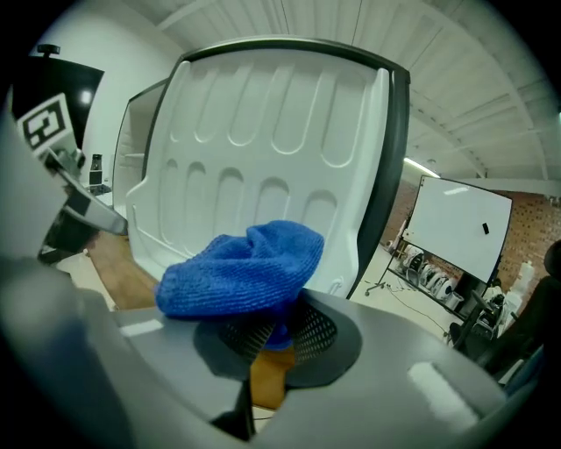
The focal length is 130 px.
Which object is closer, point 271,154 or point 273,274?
point 273,274

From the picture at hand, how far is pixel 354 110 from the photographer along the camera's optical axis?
123 mm

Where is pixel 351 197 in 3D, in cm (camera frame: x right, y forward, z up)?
(8.0, 14.4, 2.8)

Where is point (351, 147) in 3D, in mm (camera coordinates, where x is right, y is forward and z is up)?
(82, 135, 88)

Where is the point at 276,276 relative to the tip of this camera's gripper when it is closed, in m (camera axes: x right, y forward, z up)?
(0.004, -0.037, 0.023)

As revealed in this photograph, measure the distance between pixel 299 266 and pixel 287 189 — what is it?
10.5cm

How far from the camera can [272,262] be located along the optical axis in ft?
0.239

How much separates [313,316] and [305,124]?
18.9cm

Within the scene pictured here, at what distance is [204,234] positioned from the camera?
188 millimetres

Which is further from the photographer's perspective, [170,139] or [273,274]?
[170,139]

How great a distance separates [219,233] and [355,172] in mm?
198

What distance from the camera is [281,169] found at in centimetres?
15.3

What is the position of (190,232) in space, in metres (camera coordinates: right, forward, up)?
(-0.150, 0.191, -0.018)

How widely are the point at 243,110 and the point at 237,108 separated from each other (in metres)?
0.011

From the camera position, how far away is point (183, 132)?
0.157 m

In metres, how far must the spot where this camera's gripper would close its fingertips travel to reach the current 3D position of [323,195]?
0.111

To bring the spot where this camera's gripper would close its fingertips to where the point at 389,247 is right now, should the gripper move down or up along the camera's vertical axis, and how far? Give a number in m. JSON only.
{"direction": "down", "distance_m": 0.666}

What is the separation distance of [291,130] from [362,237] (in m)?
0.151

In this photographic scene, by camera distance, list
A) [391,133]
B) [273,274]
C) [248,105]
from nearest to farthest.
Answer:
1. [273,274]
2. [391,133]
3. [248,105]

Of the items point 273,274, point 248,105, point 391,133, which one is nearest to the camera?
point 273,274

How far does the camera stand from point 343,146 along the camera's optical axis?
13.7 centimetres

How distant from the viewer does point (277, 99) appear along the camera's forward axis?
0.438 ft

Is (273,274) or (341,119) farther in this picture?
(341,119)

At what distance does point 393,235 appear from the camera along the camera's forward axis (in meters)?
3.145

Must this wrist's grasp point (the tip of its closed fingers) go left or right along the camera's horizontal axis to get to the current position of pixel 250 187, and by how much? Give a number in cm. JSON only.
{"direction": "left", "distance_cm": 3.4}

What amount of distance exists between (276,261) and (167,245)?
0.828 ft

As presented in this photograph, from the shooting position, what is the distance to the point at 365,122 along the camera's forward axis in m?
0.121
